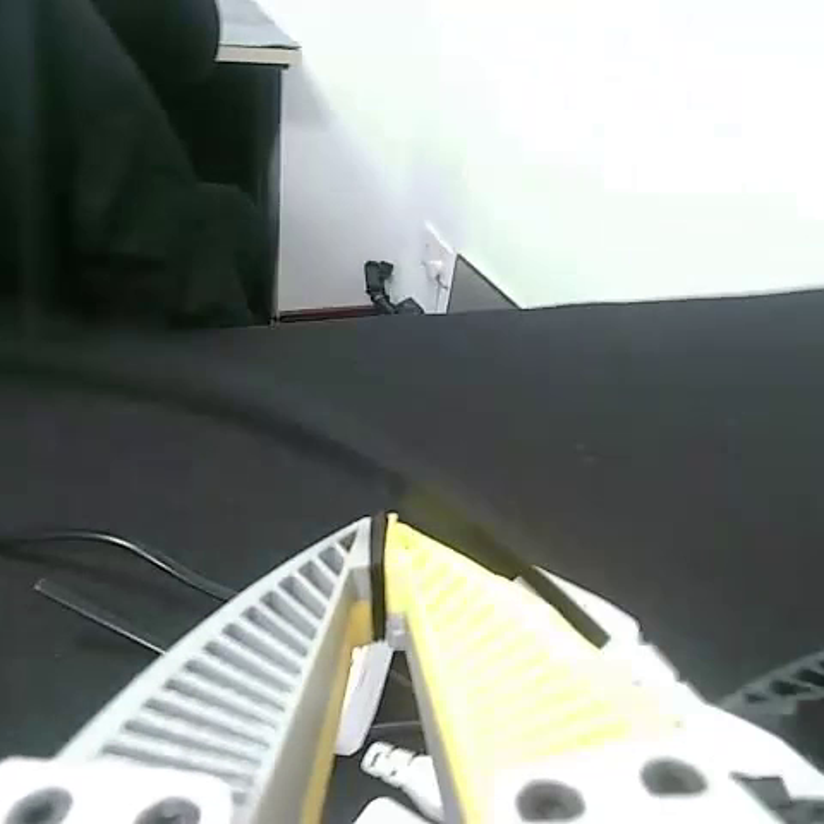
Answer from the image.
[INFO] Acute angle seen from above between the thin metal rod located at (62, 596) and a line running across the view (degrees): 26
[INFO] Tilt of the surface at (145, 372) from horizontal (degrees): 1
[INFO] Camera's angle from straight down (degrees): 57
